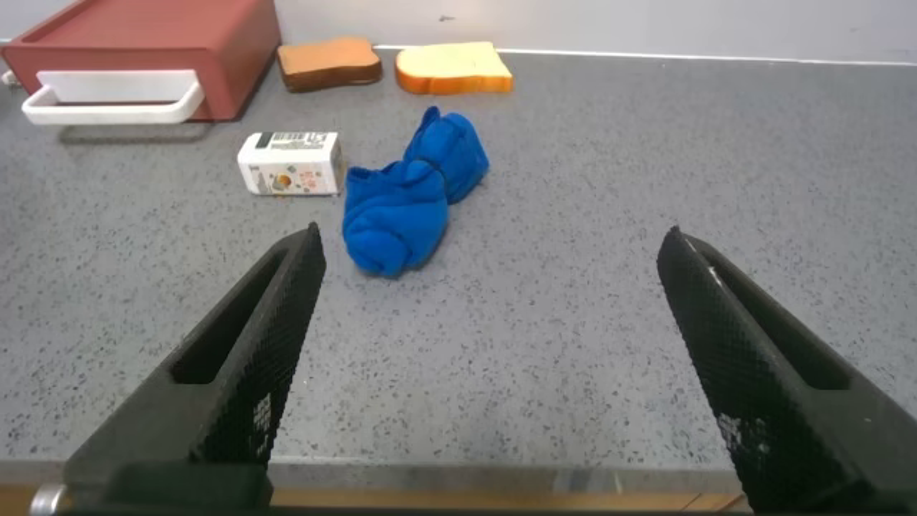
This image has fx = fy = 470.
**What would a ruler say the handle located at 106,86 is, lengthwise? Tell me briefly.**
The estimate for the length of the handle located at 106,86 is 155 mm.

